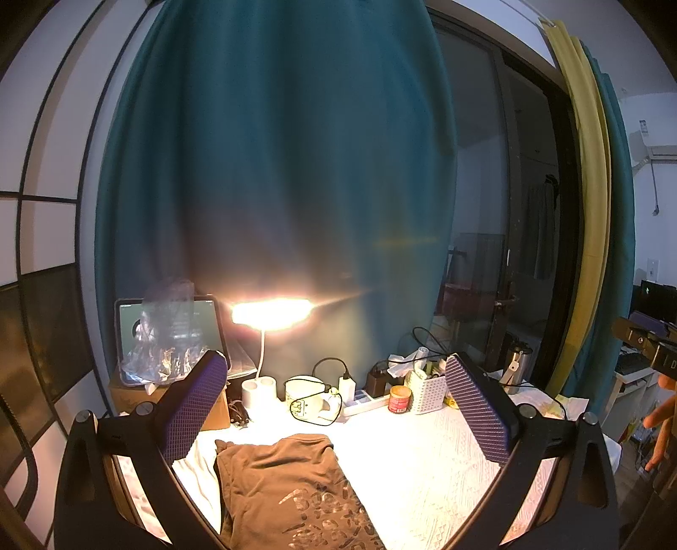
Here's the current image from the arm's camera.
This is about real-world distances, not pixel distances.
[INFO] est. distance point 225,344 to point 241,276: 14.9 cm
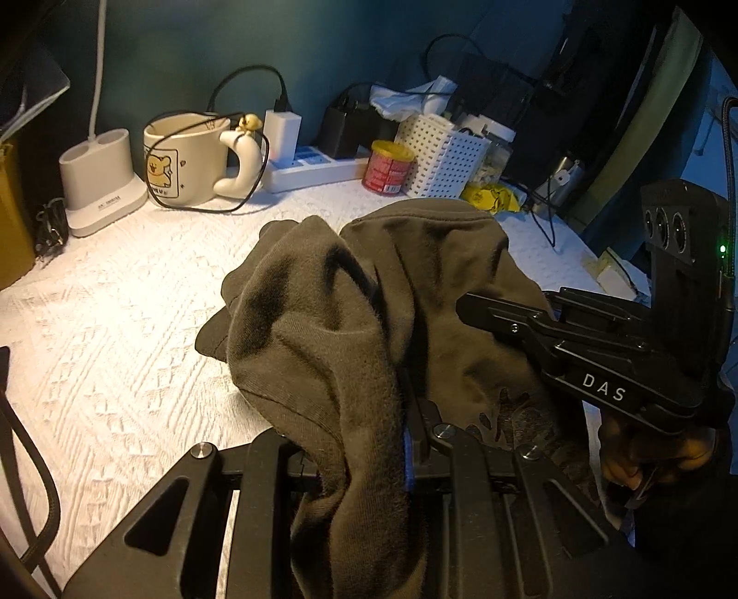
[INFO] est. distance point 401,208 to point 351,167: 20.7 cm
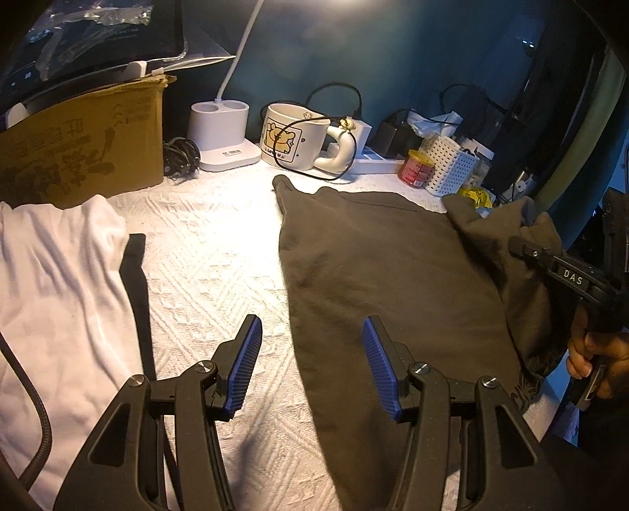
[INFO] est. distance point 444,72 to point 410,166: 21.3 cm
